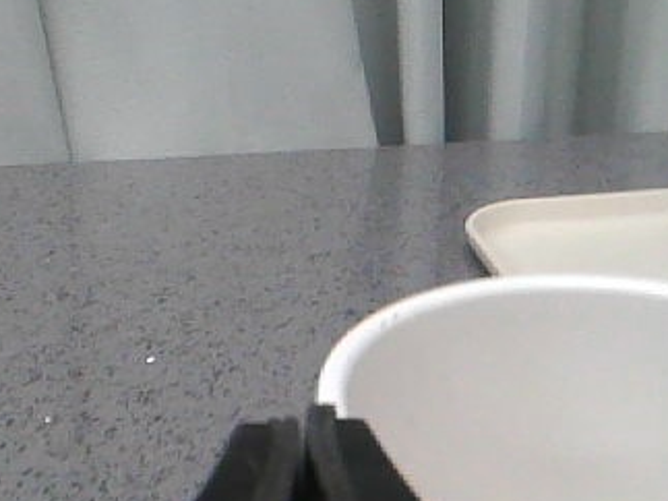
**Question:** How far is the spot at (100, 59) from where the picture was taken in cm?
**Answer:** 58.5

**Question:** How far is the spot at (307, 7) from where the picture was taken in cm?
**Answer:** 59.0

**Question:** How far is the spot at (511, 394) from where the picture was taken in cm?
**Answer:** 20.3

